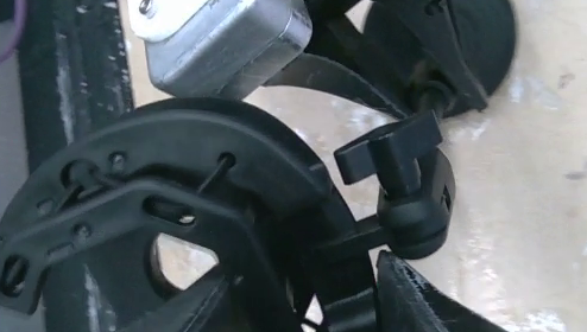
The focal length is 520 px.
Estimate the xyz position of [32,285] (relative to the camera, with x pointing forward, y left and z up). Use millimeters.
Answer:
(134, 67, -31)

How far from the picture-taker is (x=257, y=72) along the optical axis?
14.8cm

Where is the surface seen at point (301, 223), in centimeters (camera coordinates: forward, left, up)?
(13.0, -0.2, -1.5)

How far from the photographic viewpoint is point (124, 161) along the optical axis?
4.93 inches

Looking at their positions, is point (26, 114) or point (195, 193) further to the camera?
point (26, 114)

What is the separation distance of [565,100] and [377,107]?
0.208 meters

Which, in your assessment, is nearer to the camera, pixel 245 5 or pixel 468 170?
pixel 245 5

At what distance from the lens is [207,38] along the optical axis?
0.441ft

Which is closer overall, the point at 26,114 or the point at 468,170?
the point at 468,170

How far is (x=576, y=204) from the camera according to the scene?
1.173 ft

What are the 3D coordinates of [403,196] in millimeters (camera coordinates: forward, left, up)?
(134, -29, -8)

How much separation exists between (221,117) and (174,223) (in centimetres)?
2.7

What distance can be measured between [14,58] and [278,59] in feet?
1.501

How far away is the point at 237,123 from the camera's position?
122mm

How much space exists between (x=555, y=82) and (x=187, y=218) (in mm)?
346

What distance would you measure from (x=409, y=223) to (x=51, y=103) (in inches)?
17.50

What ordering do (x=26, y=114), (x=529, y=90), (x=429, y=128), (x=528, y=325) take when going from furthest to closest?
(x=26, y=114) → (x=529, y=90) → (x=528, y=325) → (x=429, y=128)

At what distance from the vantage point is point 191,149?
0.123m

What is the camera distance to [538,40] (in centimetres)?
38.9

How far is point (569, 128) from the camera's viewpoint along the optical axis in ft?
1.212

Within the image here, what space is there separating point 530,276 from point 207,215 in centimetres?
30.9

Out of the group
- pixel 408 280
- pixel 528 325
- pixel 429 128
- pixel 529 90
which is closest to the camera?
pixel 408 280

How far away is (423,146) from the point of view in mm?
137
